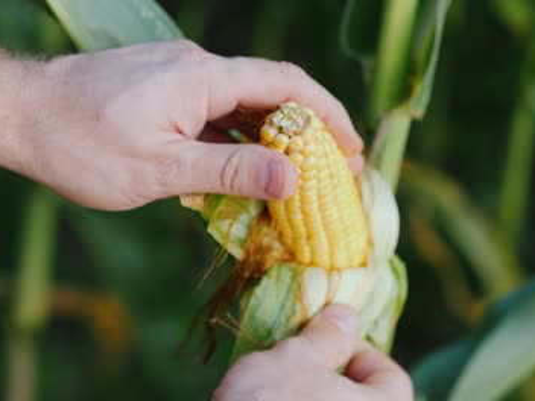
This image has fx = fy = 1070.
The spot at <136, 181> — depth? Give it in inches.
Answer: 20.3 inches
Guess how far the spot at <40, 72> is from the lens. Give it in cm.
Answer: 52.5 centimeters
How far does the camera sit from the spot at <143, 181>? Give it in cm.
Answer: 51.2 centimeters
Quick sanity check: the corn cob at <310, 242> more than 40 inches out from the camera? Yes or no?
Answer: no
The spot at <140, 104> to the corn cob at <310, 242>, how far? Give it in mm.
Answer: 104 millimeters
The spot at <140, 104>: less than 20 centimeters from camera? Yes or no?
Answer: no
